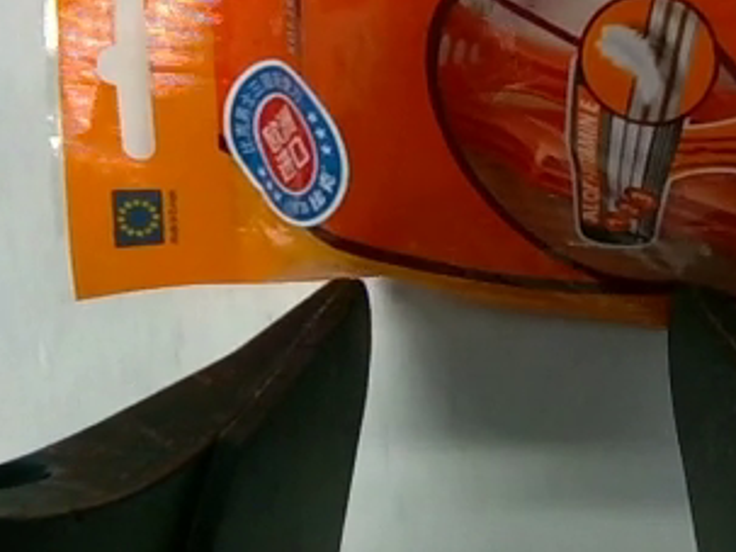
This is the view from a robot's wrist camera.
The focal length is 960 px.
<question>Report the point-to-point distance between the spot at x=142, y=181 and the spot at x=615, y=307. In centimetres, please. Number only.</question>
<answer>7</answer>
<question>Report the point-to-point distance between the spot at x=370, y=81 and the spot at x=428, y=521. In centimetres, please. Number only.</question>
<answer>8</answer>
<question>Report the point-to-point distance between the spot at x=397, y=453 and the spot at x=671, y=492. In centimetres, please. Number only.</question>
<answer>5</answer>
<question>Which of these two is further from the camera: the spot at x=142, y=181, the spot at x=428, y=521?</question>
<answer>spot at x=428, y=521</answer>
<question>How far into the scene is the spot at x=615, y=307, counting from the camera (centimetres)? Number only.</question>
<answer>14</answer>
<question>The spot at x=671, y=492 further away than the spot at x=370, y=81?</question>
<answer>yes</answer>
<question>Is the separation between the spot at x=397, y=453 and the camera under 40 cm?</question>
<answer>yes</answer>
